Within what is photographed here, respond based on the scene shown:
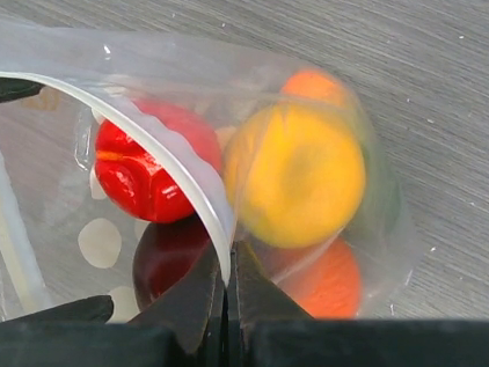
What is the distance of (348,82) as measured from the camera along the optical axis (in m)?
0.339

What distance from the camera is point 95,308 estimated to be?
170 mm

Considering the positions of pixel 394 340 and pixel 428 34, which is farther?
pixel 428 34

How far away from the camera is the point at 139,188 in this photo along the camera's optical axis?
8.53 inches

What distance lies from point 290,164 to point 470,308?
0.611 feet

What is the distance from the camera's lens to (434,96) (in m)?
0.328

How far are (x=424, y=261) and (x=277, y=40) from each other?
19.5cm

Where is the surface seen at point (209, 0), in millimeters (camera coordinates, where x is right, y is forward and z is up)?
(-28, 365, 146)

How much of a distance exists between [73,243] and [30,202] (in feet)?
0.172

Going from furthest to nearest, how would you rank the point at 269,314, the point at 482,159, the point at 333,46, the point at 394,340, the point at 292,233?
the point at 333,46 > the point at 482,159 > the point at 292,233 > the point at 269,314 > the point at 394,340

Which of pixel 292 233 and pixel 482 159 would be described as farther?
pixel 482 159

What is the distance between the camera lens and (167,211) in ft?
0.721

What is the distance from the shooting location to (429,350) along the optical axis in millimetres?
33

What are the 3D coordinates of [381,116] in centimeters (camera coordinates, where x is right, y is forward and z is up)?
(9.9, 33.3, 4.9)

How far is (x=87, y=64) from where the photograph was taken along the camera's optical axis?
1.207 ft

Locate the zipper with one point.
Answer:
[154,148]

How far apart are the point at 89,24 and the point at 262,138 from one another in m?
0.237

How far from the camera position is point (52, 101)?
374 millimetres
